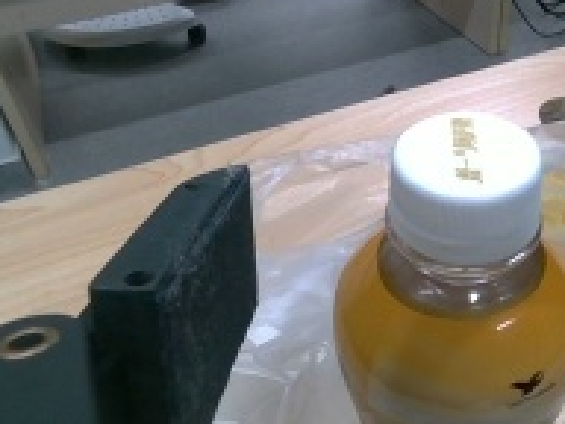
**Question:** The bottle seen at (457, 337) closer than 10 cm to the lens? Reply YES or NO.
**Answer:** NO

**Question:** How far is the spot at (1, 166) from where the picture was taken? Tell me briefly.
**Answer:** From the viewpoint of this photo, the spot at (1, 166) is 143.4 cm away.

**Question:** How far into the scene is the white cap seen at (463, 178), counting from the camera? Tell me briefly.
**Answer:** The depth of the white cap seen at (463, 178) is 11.5 cm.

**Question:** Guess how far the spot at (454, 92) is from the lens. Tell me briefly.
**Answer:** The spot at (454, 92) lies at roughly 44.3 cm from the camera.

**Question:** Depth to the spot at (557, 186), please. Tell me briefly.
**Answer:** The spot at (557, 186) sits 26.7 cm from the camera.

**Question:** i need the depth for the spot at (54, 331)
Tell me briefly.
**Answer:** In this image, the depth of the spot at (54, 331) is roughly 7.2 cm.

**Question:** What depth does the camera see the spot at (92, 166) at? Tell me briefly.
**Answer:** In camera coordinates, the spot at (92, 166) has a depth of 149.9 cm.

